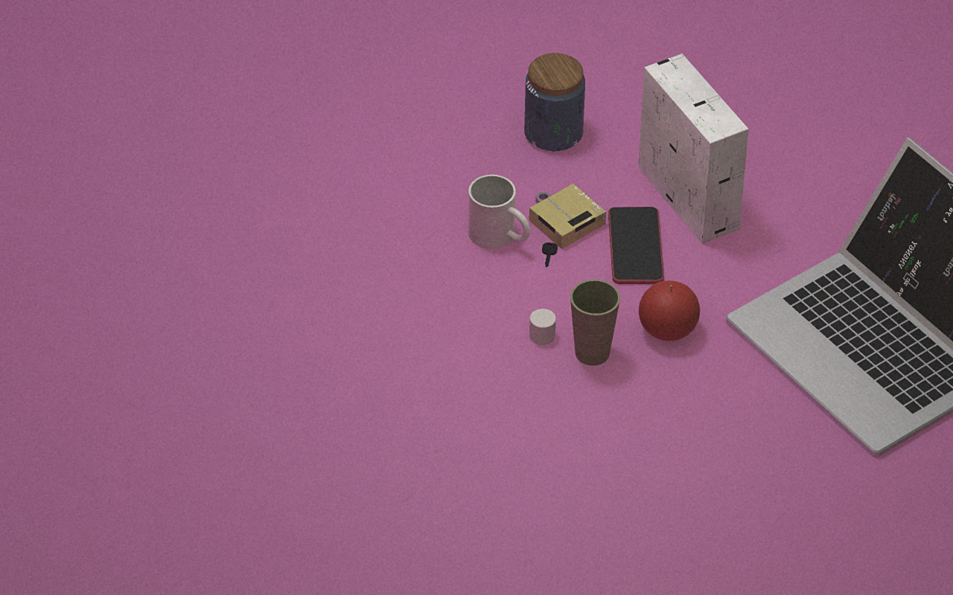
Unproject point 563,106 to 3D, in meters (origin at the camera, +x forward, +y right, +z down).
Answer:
(4.688, 0.123, -0.269)

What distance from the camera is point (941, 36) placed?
493.5cm

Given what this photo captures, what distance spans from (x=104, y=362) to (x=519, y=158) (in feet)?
2.264

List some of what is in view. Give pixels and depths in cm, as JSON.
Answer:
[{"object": "box", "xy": [692, 148], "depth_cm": 454.5}, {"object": "cup", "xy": [593, 320], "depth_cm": 438.9}]

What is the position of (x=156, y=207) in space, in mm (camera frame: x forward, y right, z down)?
(4668, -449, -126)

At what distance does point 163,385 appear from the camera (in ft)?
14.544

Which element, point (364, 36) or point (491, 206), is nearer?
point (491, 206)

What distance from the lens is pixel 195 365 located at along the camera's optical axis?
4.459 meters

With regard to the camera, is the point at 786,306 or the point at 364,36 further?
the point at 364,36

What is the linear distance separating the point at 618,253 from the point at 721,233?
152 mm

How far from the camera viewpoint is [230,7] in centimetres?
496.6

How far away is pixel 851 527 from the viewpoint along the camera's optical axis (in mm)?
4272

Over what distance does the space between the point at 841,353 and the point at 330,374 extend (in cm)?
68.6

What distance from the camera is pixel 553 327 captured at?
14.689ft

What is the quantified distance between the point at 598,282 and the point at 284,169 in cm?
55.2

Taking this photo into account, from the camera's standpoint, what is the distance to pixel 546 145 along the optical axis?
15.557ft

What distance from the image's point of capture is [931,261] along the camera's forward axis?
4502 millimetres

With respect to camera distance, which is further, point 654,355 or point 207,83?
point 207,83
